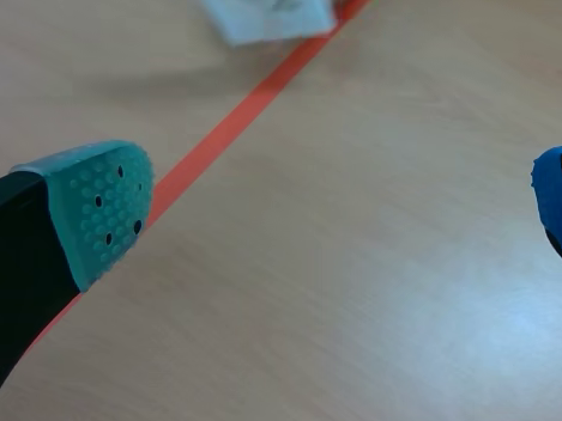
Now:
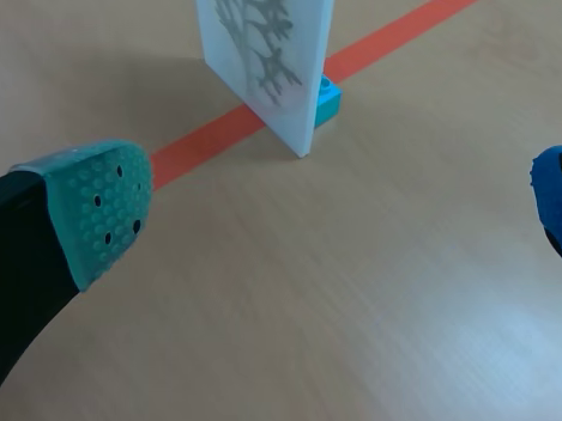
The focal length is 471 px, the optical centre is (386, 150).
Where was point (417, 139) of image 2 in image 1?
[307, 162]
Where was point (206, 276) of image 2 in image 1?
[176, 308]
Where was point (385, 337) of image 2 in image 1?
[319, 307]
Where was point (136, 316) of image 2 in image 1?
[131, 352]
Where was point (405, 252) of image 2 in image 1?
[318, 246]
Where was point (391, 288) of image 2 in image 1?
[314, 273]
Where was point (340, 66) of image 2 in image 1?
[233, 123]
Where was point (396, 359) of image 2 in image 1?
[330, 319]
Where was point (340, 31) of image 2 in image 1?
[225, 95]
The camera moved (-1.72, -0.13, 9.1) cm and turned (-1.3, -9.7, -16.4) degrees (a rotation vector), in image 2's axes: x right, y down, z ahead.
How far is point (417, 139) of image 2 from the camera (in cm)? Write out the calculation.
In image 1: (307, 162)
Lens distortion: small
Without the rotation = (307, 162) rotated by (1.3, 9.7, 16.4) degrees = (388, 140)
Disparity in x = 388 - 417 = -29 px
Pixels from centre = 388 - 386 = 2 px
Depth = (focal length × move right - pixels from centre × move ahead) / disparity = (471 × (-1.72) - 2 × 9.1) / (-29) = (-810.12 - 18.2) / (-29) = -828.32 / (-29) = 28.6 cm
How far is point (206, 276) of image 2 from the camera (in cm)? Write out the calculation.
In image 1: (176, 308)
Lens distortion: small
Without the rotation = (176, 308) rotated by (1.3, 9.7, 16.4) degrees = (234, 237)
Disparity in y = 237 - 276 = -39 px
Pixels from centre = 237 - 150 = 87 px
Depth = (focal length × move down - pixels from centre × move ahead) / disparity = (471 × (-0.13) - 87 × 9.1) / (-39) = (-61.23 - 791.7) / (-39) = -852.93 / (-39) = 21.9 cm
